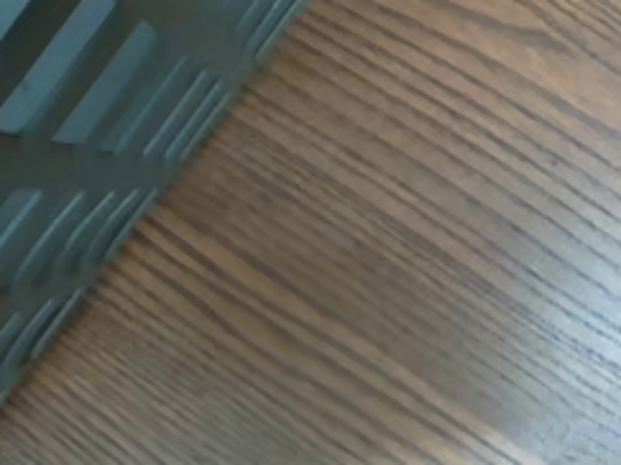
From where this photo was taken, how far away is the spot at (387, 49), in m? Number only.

0.284

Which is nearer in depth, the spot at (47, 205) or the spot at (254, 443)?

spot at (47, 205)

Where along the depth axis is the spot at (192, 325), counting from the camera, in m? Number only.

0.293

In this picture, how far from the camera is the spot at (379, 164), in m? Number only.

0.284

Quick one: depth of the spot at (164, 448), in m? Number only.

0.294

